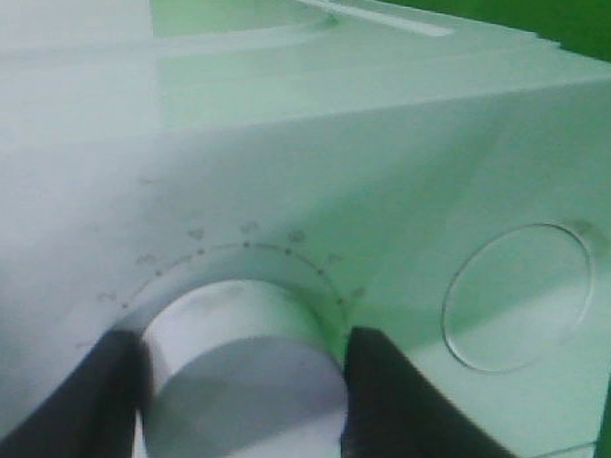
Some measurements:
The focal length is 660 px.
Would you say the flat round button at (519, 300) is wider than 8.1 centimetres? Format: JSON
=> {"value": false}
